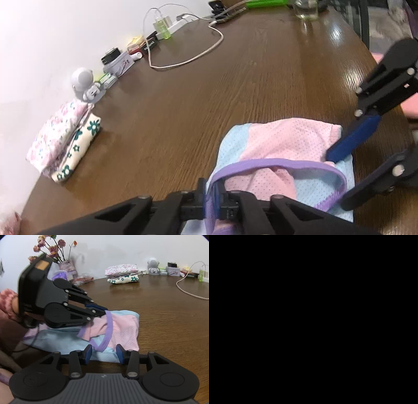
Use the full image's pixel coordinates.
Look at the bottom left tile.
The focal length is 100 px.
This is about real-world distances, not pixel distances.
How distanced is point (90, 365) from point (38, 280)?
0.534 ft

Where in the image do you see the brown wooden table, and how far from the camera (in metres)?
(169, 319), 0.204 metres

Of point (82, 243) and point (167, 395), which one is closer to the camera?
point (167, 395)

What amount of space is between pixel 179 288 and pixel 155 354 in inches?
17.25

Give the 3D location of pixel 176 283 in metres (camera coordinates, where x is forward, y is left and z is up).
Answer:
(0.381, -0.376, 0.207)

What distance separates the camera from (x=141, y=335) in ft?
0.631

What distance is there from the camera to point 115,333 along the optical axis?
0.168m

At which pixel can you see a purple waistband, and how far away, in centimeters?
(109, 331), 16.7 centimeters

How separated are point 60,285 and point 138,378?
0.692ft

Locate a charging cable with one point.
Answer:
(192, 294)

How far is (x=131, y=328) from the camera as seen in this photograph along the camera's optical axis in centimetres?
16.5

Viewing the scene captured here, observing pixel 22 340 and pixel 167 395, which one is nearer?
pixel 167 395

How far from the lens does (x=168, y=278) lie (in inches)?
18.46

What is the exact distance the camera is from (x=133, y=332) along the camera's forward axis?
6.37 inches

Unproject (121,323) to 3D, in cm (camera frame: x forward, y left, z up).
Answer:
(17.8, -3.2, 0.0)

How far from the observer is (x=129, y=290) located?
1.296 ft

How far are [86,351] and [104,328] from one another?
89 millimetres

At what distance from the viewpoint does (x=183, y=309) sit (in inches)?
8.63

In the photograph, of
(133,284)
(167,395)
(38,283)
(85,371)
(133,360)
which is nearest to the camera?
(167,395)

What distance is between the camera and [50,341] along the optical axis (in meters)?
0.216
